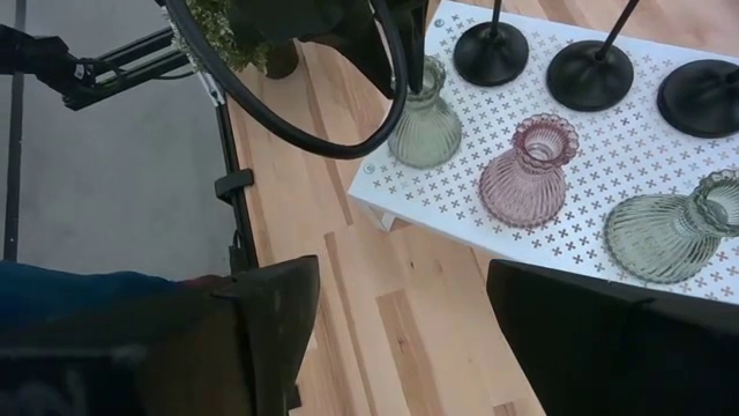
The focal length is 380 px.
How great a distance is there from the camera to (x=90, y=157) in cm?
179.3

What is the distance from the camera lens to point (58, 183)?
1.787 m

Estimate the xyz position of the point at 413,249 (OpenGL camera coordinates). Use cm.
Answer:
(5.6, -5.1, -47.8)

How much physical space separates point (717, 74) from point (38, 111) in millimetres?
2649

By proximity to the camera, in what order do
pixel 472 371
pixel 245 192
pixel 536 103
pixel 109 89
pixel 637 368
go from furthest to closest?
pixel 109 89 > pixel 245 192 > pixel 472 371 > pixel 536 103 > pixel 637 368

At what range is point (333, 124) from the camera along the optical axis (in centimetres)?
55.6

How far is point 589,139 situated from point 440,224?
147 mm

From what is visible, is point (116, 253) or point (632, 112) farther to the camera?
point (116, 253)

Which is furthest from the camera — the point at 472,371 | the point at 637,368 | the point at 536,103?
the point at 472,371

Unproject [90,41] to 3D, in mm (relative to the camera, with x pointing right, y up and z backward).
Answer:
(-1535, 923, -2035)

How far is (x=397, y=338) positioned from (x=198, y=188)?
142.2 centimetres

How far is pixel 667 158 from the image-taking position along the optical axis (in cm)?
30.2

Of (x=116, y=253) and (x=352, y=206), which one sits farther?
(x=116, y=253)

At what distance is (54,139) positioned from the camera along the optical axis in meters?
1.876

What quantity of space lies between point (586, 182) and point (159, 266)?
64.70 inches

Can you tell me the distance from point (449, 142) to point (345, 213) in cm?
23.5

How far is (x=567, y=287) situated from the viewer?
78mm

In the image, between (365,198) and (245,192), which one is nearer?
(365,198)

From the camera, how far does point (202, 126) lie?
1.711 meters

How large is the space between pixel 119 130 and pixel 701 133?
7.022 feet

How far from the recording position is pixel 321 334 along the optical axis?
1.543 ft

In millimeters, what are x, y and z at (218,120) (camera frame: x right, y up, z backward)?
(-244, 142, -601)

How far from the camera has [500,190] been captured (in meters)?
0.296
